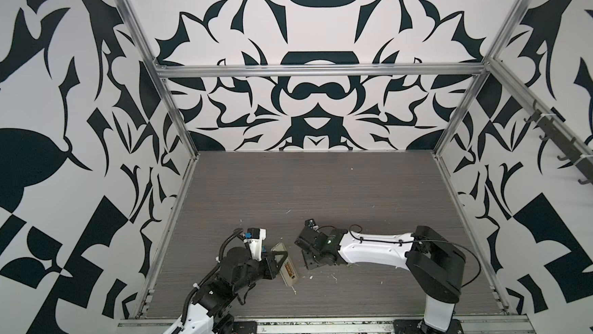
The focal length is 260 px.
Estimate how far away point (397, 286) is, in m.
0.85
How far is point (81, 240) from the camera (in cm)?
64.2
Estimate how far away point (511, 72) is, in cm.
84.1
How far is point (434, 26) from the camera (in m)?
0.85
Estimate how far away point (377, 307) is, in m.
0.81
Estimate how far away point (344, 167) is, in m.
1.18
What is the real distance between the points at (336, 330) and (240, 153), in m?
0.85
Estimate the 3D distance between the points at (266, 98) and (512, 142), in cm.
88.5
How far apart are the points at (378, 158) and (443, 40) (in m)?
0.53
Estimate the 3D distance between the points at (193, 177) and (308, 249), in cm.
73.5
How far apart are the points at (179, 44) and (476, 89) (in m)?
1.10
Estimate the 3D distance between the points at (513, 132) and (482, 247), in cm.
43.6
